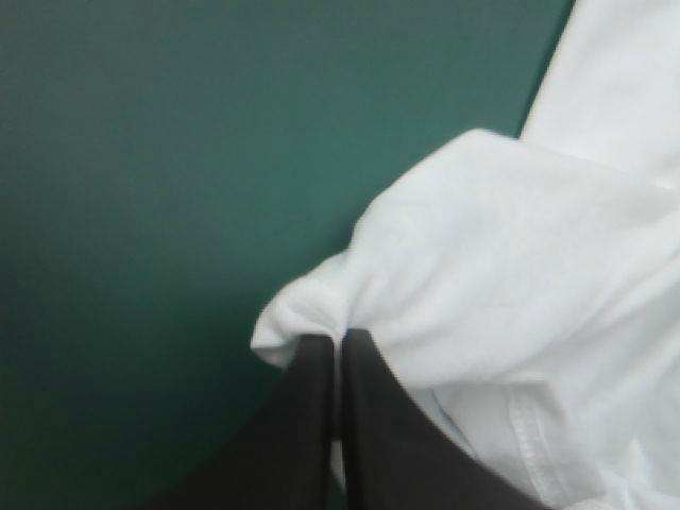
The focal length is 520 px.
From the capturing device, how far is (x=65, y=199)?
16.9cm

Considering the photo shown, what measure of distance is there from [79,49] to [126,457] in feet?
0.43

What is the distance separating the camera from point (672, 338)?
0.20 meters

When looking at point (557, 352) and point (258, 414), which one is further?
point (557, 352)

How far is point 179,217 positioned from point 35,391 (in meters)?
0.07

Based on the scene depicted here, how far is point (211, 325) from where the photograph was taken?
17.2 centimetres

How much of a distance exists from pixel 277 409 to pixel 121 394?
0.10 meters

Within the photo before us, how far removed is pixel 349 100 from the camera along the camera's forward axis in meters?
0.19

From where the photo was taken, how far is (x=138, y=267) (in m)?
0.17

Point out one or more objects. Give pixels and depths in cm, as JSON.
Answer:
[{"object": "T-shirt", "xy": [510, 266], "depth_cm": 18.9}]

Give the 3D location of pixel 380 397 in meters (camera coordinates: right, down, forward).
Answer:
(0.007, 0.028, 0.086)

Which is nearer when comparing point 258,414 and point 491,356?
point 258,414

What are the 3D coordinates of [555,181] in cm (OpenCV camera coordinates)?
(8.1, -1.8, 19.5)

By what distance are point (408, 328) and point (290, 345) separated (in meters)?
0.06

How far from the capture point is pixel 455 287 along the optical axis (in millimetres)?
179

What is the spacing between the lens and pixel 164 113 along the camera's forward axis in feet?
0.58

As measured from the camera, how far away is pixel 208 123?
17.8cm
